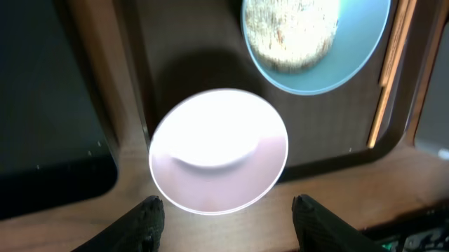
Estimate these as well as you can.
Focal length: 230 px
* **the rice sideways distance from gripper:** right by 2.2 in
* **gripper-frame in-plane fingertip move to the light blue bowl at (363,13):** right by 4.6 in / up by 2.9 in
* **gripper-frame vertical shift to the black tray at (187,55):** up by 1.6 in
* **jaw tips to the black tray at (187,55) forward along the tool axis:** 5.4 in
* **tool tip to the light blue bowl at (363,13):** 7.9 in
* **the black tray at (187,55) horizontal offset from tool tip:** left by 1.3 in
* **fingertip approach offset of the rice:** 5.6 in
